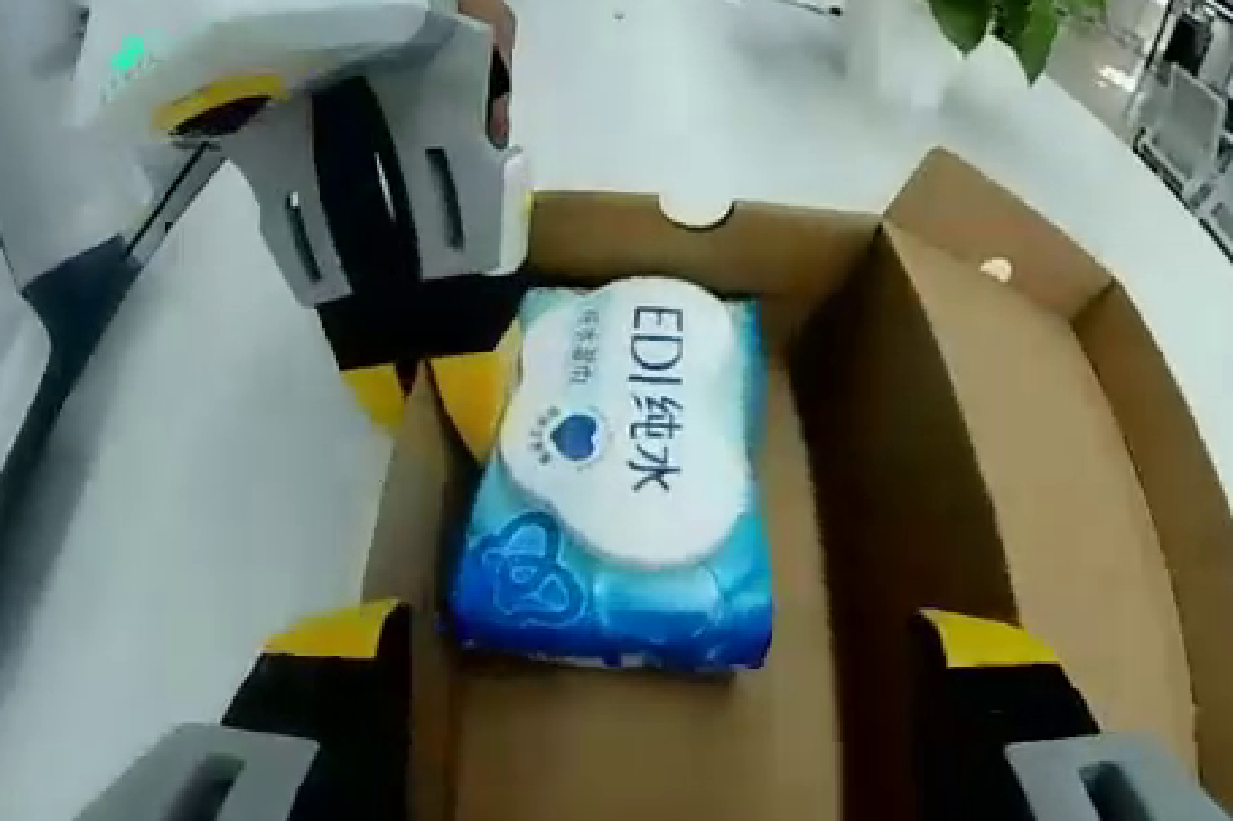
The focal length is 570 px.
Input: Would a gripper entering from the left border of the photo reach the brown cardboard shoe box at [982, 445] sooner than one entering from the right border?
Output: no
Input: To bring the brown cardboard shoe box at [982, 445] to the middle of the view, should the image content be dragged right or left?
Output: left
